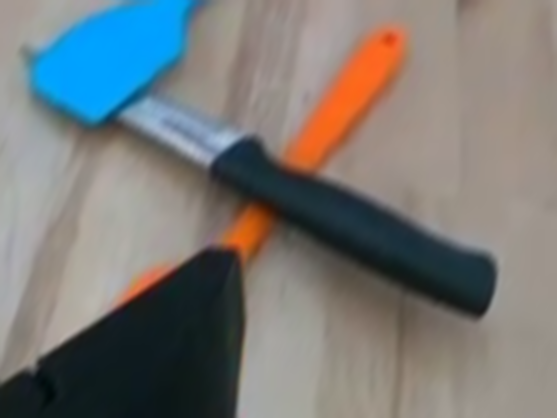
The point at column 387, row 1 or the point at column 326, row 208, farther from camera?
the point at column 387, row 1

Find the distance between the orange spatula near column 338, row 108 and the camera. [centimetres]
35.2 cm

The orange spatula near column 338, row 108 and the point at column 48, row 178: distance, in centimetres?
10.8 cm

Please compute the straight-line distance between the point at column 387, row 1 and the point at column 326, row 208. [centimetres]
13.8 cm

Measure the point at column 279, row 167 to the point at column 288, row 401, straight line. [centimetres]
7.8 cm

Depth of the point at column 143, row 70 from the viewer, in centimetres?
34.0 cm

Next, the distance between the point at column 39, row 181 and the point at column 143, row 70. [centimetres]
5.6 cm

